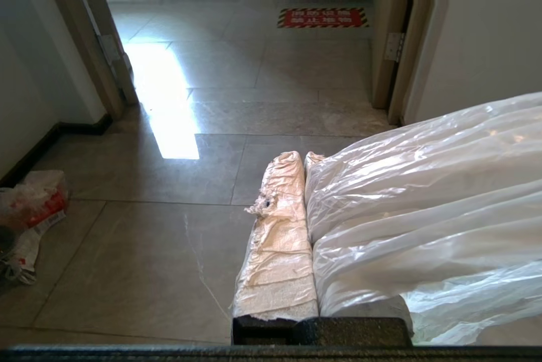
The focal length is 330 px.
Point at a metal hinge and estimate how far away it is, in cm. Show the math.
Location: (396, 36)
Opposite edges: (392, 60), (396, 33)
Size in pixels = sqrt((396 - 392)^2 + (60 - 33)^2) = 27 px
Actual size: about 9.2 cm
Distance from the camera = focal length * actual size / size in pixels = 330 * 9.2 / 27 = 112.4 cm
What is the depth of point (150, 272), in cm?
84.8
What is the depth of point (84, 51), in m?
1.178
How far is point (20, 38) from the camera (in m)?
1.076
